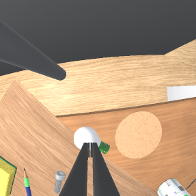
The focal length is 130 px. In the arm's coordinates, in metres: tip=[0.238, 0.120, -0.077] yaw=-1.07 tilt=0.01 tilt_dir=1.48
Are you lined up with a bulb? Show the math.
Bulb: at (89, 137)
Where the gripper would land: (90, 142)
Offset right in the image ≈ -0.001 m
Offset up in the image ≈ 0.006 m
Image right, in the arm's axes = (cos(yaw), sin(yaw)) = (cos(-1.07), sin(-1.07)) = (0.480, -0.877)
Image up, in the arm's axes = (-sin(yaw), cos(yaw)) = (0.877, 0.480)
Move = offset right * image right + offset up * image up = -0.001 * (0.480, -0.877) + 0.006 * (0.877, 0.480) = (0.005, 0.004) m
Target = tip + move = (0.238, 0.120) + (0.005, 0.004) = (0.243, 0.124) m
Length of the move = sqrt(0.005^2 + 0.004^2) = 0.006 m
Lined up (within 0.02 m)? 0.006 < 0.02, so yes
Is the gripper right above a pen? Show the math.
Pen: at (28, 188)
Where the gripper would land: (90, 142)
Offset right in the image ≈ -0.133 m
Offset up in the image ≈ -0.133 m
Image right, in the arm's axes = (cos(yaw), sin(yaw)) = (cos(-1.07), sin(-1.07)) = (0.480, -0.877)
Image up, in the arm's axes = (-sin(yaw), cos(yaw)) = (0.877, 0.480)
Move = offset right * image right + offset up * image up = -0.133 * (0.480, -0.877) + (-0.133) * (0.877, 0.480) = (-0.180, 0.053) m
Target = tip + move = (0.238, 0.120) + (-0.180, 0.053) = (0.058, 0.173) m
Length of the move = sqrt((-0.180)^2 + 0.053^2) = 0.188 m
Lined up (within 0.02 m)? 0.188 >= 0.02, so no
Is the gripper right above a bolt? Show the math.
Bolt: at (59, 181)
Where the gripper would land: (90, 142)
Offset right in the image ≈ -0.059 m
Offset up in the image ≈ -0.093 m
Image right, in the arm's axes = (cos(yaw), sin(yaw)) = (cos(-1.07), sin(-1.07)) = (0.480, -0.877)
Image up, in the arm's axes = (-sin(yaw), cos(yaw)) = (0.877, 0.480)
Move = offset right * image right + offset up * image up = -0.059 * (0.480, -0.877) + (-0.093) * (0.877, 0.480) = (-0.110, 0.007) m
Target = tip + move = (0.238, 0.120) + (-0.110, 0.007) = (0.128, 0.127) m
Length of the move = sqrt((-0.110)^2 + 0.007^2) = 0.110 m
Lined up (within 0.02 m)? 0.110 >= 0.02, so no
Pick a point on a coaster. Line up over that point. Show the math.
Coaster: at (138, 134)
Where the gripper would land: (90, 142)
Offset right in the image ≈ 0.082 m
Offset up in the image ≈ -0.003 m
Image right, in the arm's axes = (cos(yaw), sin(yaw)) = (cos(-1.07), sin(-1.07)) = (0.480, -0.877)
Image up, in the arm's axes = (-sin(yaw), cos(yaw)) = (0.877, 0.480)
Move = offset right * image right + offset up * image up = 0.082 * (0.480, -0.877) + (-0.003) * (0.877, 0.480) = (0.037, -0.073) m
Target = tip + move = (0.238, 0.120) + (0.037, -0.073) = (0.275, 0.047) m
Length of the move = sqrt(0.037^2 + (-0.073)^2) = 0.082 m
Lined up already (within 0.02 m)? 0.082 >= 0.02, so no
